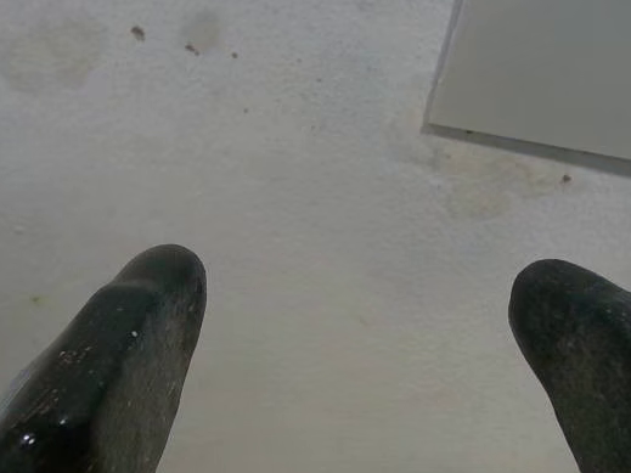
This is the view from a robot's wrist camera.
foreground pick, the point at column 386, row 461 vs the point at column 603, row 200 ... The point at column 603, row 200.
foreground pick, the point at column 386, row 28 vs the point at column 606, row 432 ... The point at column 606, row 432.
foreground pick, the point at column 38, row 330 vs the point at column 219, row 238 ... The point at column 219, row 238.
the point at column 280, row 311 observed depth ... 35.4cm.
